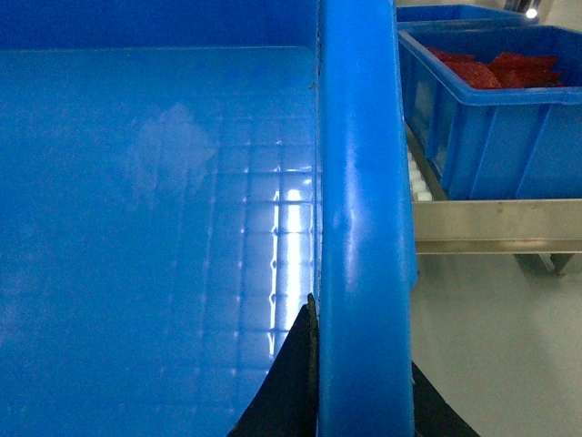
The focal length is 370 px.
Q1. What's the spatial distance between the spot at pixel (362, 87) and the box seen at (155, 228)? I need it in centimeters. Roughly is fine.
A1. 20cm

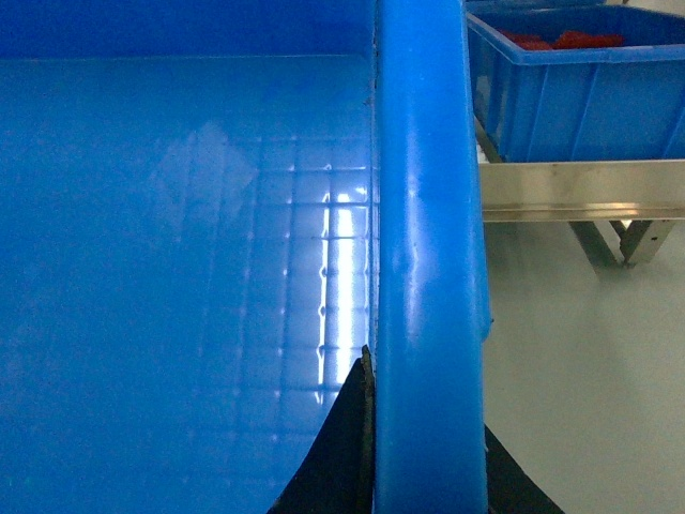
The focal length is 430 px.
Q2. What's the spatial distance between the box seen at (429, 214) and the spot at pixel (325, 289)? I need it in centimeters. Roughly is fine.
A2. 16cm

